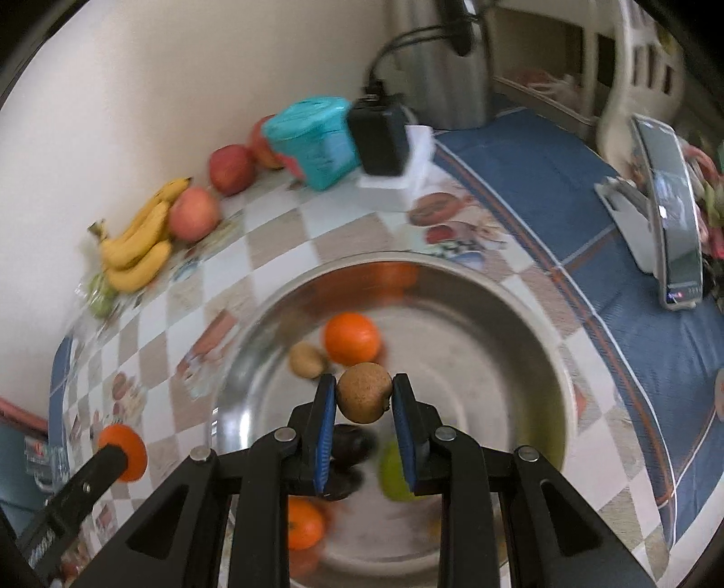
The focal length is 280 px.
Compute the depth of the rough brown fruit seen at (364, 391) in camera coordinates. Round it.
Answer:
around 11 cm
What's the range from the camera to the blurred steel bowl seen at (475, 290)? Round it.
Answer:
around 16 cm
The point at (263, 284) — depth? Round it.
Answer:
around 25 cm
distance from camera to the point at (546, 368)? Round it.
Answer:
around 13 cm
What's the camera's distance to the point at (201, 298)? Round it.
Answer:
around 27 cm
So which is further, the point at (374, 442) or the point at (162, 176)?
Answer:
the point at (162, 176)
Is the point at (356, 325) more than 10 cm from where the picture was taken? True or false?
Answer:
true
